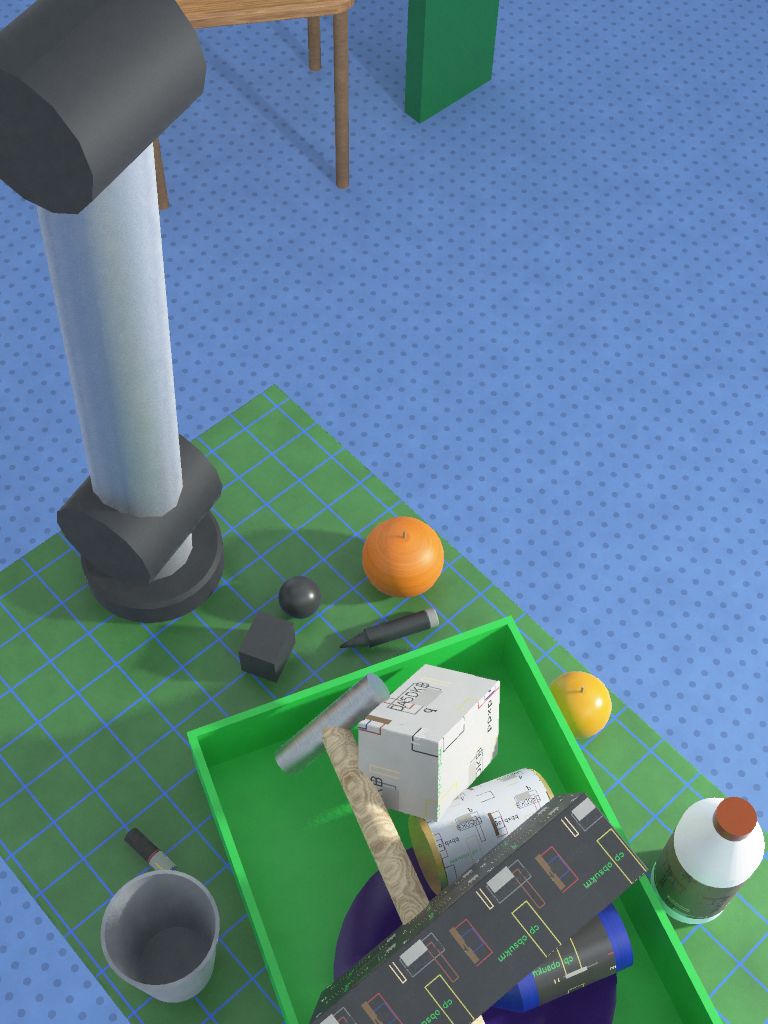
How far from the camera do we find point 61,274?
88.3cm

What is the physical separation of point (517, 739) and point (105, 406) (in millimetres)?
474

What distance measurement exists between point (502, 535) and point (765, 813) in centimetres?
63.7

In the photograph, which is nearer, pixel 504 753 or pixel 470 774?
pixel 470 774

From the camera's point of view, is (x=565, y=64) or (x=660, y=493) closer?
(x=660, y=493)

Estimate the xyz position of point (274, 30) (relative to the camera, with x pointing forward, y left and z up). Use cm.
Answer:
(308.2, 25.4, 111.5)

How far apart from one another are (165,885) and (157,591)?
294mm

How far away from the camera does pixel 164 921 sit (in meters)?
1.08

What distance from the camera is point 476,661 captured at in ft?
3.98

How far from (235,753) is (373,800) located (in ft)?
0.56

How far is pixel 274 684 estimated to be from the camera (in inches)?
48.03

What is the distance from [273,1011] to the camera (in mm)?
1064

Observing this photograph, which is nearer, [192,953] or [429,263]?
[192,953]

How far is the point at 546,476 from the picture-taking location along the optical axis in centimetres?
241.4

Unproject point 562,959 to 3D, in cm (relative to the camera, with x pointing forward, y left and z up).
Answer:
(101.1, -13.6, -34.0)

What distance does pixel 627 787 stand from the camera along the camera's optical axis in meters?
1.17

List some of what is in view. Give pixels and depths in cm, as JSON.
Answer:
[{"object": "cup", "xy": [162, 934], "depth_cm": 109.2}, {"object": "hammer", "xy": [359, 788], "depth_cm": 105.9}]

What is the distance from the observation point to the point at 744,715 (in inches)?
85.20
